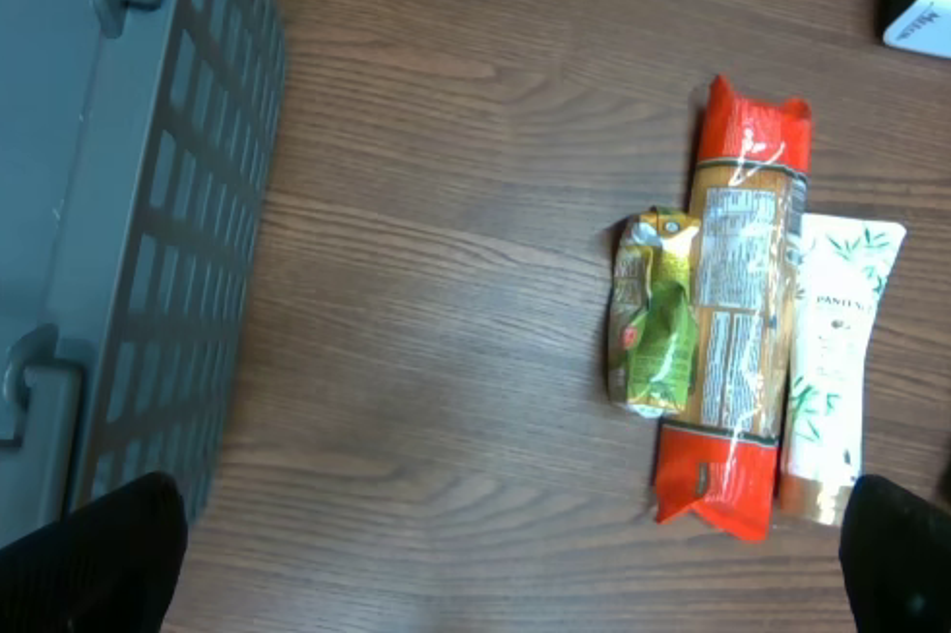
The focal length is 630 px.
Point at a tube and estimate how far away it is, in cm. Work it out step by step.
Location: (853, 246)
Endpoints: (822, 522), (855, 220)
Span in the image = sqrt((855 - 822)^2 + (522 - 220)^2) = 304 px
Physical span ≈ 21.0 cm
Depth = focal length * physical span / span in the image = 630 * 21.0 / 304 = 43.5 cm
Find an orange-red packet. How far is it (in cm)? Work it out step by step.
Location: (715, 481)
Endpoints: (709, 520), (764, 104)
Span in the image = sqrt((764 - 709)^2 + (520 - 104)^2) = 420 px
Physical span ≈ 28.0 cm
Depth = focal length * physical span / span in the image = 630 * 28.0 / 420 = 42.0 cm
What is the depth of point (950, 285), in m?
0.47
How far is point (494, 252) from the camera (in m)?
0.44
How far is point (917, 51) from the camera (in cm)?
48.8
